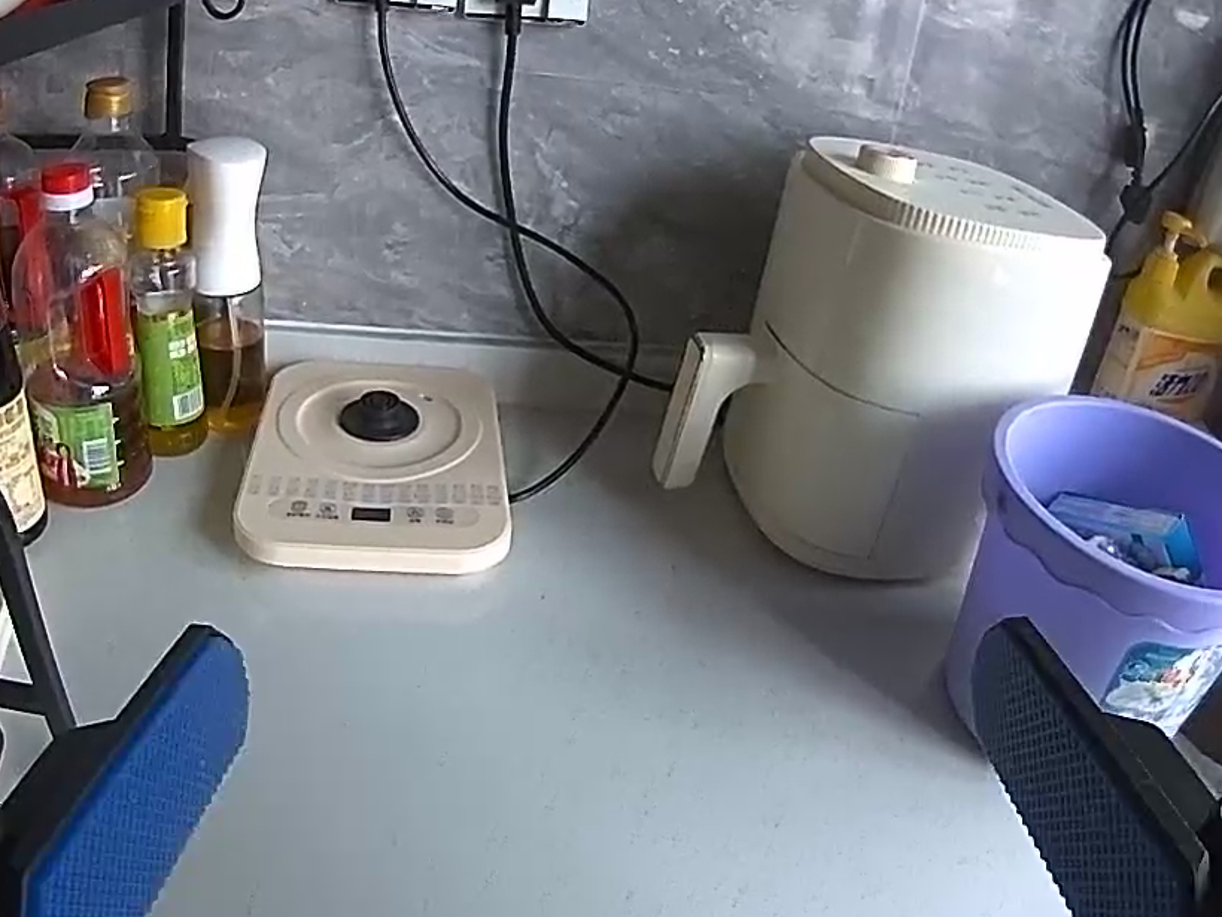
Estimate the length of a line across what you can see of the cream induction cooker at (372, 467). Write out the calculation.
Physical size ≈ 16.9 cm
Opposite edges: (247, 461), (505, 474)
Apparent size = √((505 - 247)² + (474 - 461)²) = 258 px
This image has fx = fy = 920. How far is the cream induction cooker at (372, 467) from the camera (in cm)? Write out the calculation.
Depth = focal length × physical size / apparent size = 920 × 16.9 / 258 = 60.3 cm
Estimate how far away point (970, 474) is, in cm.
54.4
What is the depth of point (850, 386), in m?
0.53
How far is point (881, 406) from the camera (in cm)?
52.2
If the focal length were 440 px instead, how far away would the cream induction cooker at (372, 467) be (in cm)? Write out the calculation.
Depth = focal length × physical size / apparent size = 440 × 16.9 / 258 = 28.8 cm
